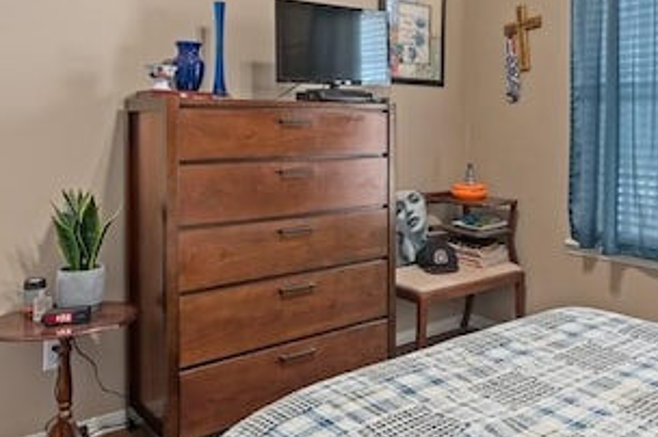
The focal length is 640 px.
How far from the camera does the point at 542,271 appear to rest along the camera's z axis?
3.25 metres

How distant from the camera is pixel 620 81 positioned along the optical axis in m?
2.67

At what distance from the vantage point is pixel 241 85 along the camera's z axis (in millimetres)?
2897

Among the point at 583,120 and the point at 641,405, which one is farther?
the point at 583,120

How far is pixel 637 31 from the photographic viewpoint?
257 centimetres

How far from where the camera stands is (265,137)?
2440 millimetres

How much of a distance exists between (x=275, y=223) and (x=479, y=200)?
1.30 m

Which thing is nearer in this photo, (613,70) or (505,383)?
(505,383)

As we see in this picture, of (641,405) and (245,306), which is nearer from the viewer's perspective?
(641,405)

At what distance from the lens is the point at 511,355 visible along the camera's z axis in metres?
1.73

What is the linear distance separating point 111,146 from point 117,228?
0.32m

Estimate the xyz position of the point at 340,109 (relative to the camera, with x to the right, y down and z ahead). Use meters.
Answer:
(0.05, -0.44, 2.60)

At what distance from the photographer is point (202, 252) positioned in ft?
7.77

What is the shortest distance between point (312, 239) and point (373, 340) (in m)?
0.55

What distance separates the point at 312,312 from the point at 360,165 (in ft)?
2.01

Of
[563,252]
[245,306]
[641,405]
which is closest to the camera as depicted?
[641,405]

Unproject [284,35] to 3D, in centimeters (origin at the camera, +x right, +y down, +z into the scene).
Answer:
(-17, -74, 260)

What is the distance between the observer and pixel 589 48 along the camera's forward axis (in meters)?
2.79

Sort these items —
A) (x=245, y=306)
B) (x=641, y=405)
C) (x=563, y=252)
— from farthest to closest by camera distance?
1. (x=563, y=252)
2. (x=245, y=306)
3. (x=641, y=405)

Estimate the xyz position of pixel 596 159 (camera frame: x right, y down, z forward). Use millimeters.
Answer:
(1234, -267, 2804)

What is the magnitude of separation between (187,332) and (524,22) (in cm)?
217

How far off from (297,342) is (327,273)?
28 cm

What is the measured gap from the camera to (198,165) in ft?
7.61
